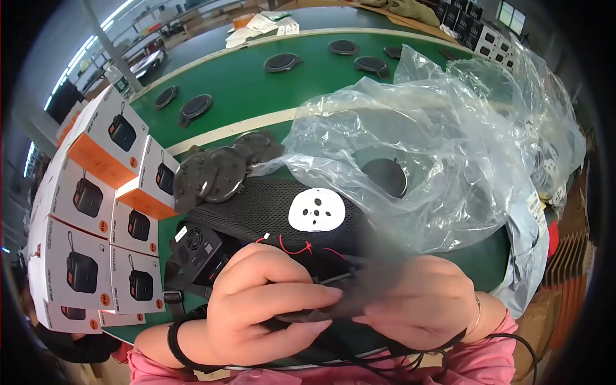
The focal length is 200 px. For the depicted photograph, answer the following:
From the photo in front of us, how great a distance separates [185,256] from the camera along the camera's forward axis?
0.688 ft

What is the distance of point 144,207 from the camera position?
0.234 meters

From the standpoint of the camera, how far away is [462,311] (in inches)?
2.92

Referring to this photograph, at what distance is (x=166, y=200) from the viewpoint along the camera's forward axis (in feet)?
0.837

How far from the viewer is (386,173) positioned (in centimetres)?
25.6

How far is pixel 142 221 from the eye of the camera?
0.251 meters

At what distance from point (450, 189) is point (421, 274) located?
209 mm

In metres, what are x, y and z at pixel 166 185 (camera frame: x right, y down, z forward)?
(-0.217, -0.018, 0.265)

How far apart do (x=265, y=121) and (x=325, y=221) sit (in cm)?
22.6

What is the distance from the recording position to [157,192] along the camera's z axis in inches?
9.25

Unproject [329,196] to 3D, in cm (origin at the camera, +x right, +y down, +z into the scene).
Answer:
(3.3, 0.1, 23.2)

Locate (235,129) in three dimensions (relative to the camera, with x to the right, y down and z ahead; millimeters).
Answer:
(-126, -128, 350)

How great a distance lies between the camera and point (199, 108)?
15.48 inches

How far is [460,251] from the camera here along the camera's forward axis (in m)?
0.227
